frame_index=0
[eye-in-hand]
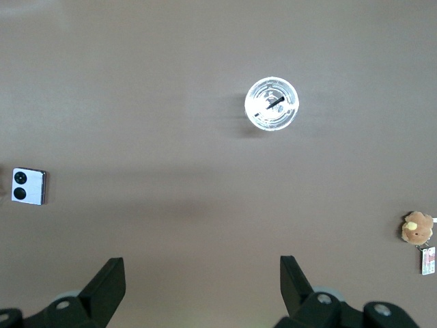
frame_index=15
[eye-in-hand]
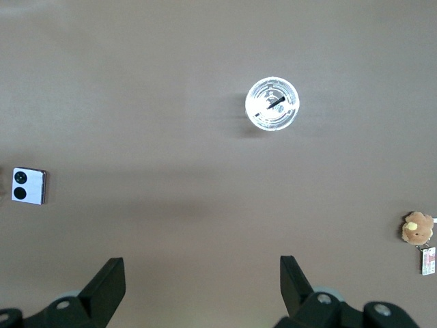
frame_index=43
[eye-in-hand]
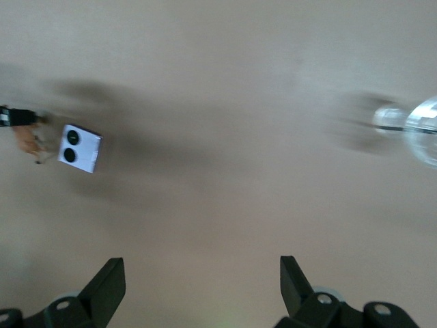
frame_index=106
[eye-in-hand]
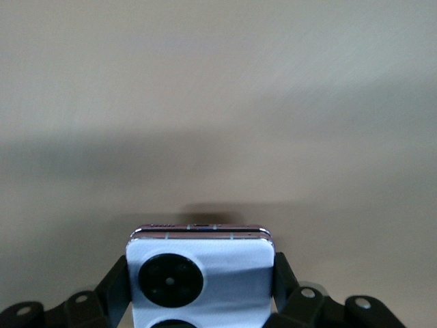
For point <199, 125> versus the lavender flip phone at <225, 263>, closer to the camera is the lavender flip phone at <225, 263>.
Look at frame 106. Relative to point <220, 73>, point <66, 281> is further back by 28 mm.
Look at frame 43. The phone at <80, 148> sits 544 mm from the camera.
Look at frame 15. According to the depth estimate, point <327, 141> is 626 mm from the camera.
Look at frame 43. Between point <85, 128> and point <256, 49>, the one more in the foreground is point <256, 49>.
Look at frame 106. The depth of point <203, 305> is 138 mm.
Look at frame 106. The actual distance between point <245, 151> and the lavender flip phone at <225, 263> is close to 70 mm.
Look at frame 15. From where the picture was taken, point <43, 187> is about 659 mm away.
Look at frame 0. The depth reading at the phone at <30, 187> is 651 mm.
